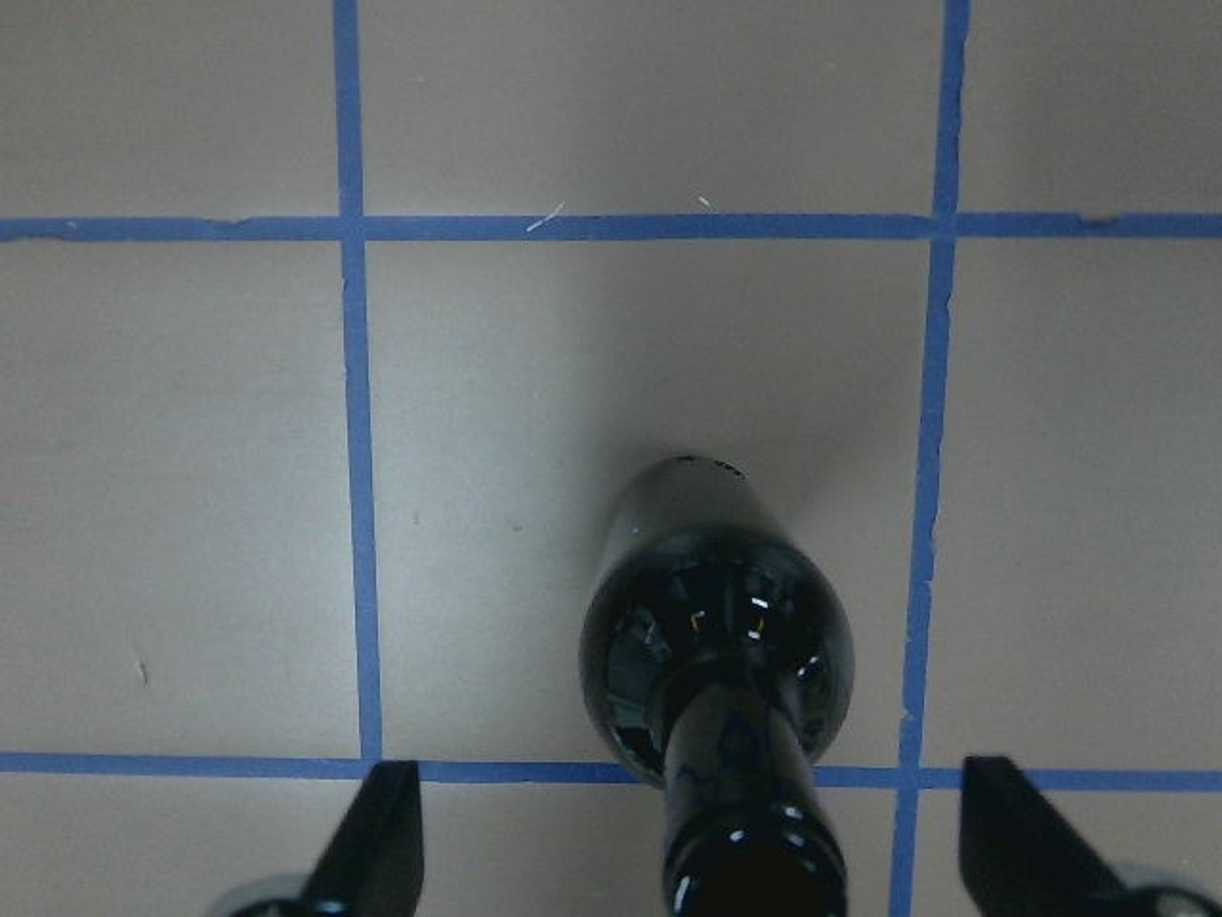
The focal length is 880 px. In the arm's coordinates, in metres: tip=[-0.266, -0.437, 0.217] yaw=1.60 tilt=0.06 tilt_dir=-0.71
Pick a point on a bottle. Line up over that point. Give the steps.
Bottle: pixel (715, 640)
Going straight down, the gripper lands at: (684, 778)
Offset right in the image ≈ 0.008 m
Offset up in the image ≈ 0.009 m
Image right, in the arm's axes = (cos(yaw), sin(yaw)) = (cos(1.60), sin(1.60)) = (-0.029, 1.000)
Image up, in the arm's axes = (-sin(yaw), cos(yaw)) = (-1.000, -0.029)
Move = offset right · image right + offset up · image up = 0.008 · (-0.029, 1.000) + 0.009 · (-1.000, -0.029) = (-0.009, 0.008) m
New position = tip + move = (-0.266, -0.437) + (-0.009, 0.008) = (-0.275, -0.429) m
Length of the move = √((-0.009)² + 0.008²) = 0.012 m
Already lined up (within 0.02 m)? 0.012 < 0.02, so yes
